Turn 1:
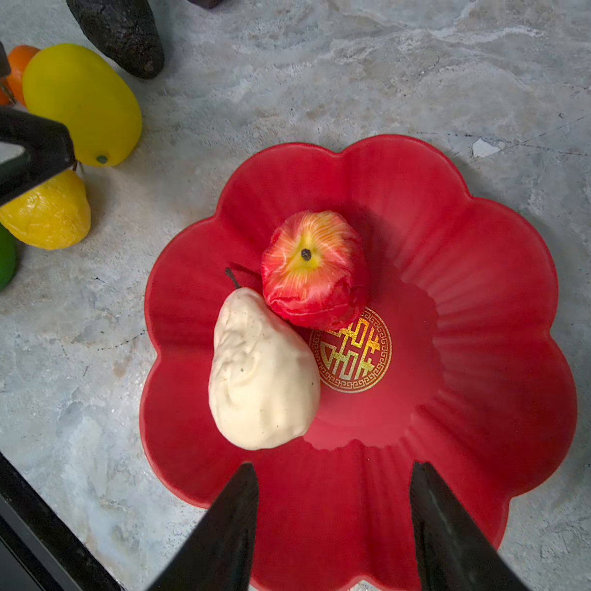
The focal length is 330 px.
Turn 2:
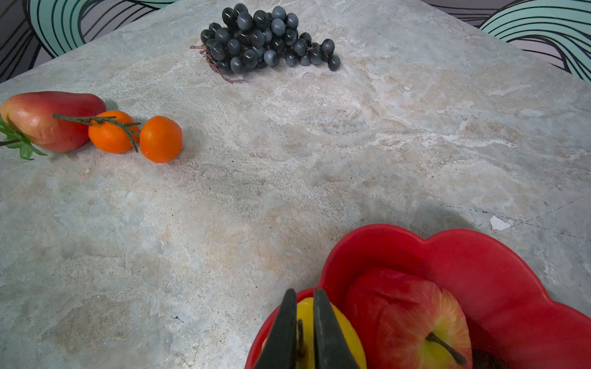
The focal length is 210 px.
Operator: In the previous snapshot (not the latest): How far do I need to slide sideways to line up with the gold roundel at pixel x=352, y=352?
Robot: 1.7 centimeters to the right
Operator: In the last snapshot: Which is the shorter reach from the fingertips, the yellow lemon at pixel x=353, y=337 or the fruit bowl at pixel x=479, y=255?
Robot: the yellow lemon
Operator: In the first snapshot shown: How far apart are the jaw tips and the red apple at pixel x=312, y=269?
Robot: 10.8 centimeters
